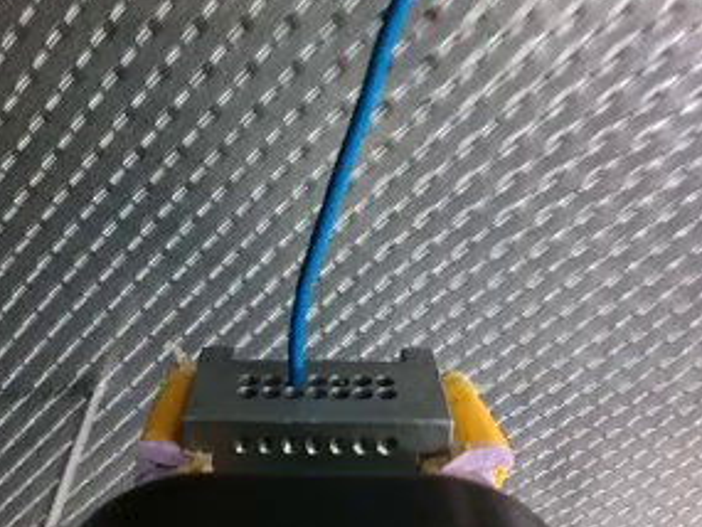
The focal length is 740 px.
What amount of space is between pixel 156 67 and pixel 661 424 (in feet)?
1.18

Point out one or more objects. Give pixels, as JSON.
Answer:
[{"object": "blue cable", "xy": [343, 176]}, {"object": "connector", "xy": [318, 400]}]

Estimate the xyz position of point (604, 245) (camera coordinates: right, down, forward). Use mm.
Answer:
(129, -9, 387)

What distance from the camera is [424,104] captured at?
0.34 metres

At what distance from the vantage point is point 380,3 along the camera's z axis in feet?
1.03

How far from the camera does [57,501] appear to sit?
375 millimetres

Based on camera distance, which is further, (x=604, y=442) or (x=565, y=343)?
(x=604, y=442)

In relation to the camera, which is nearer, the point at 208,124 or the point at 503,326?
the point at 208,124

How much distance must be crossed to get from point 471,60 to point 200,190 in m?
0.14

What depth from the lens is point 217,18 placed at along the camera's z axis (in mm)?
318

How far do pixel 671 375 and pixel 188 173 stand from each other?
29.7 cm

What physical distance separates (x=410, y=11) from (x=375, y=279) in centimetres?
14.1

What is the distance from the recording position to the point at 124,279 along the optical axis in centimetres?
39.7

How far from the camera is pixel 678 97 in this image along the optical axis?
342mm

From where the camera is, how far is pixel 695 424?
18.29 inches

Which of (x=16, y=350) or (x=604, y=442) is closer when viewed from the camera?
(x=16, y=350)

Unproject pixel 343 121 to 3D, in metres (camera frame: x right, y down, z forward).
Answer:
(-0.004, -0.065, 0.345)

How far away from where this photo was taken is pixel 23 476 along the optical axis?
494mm
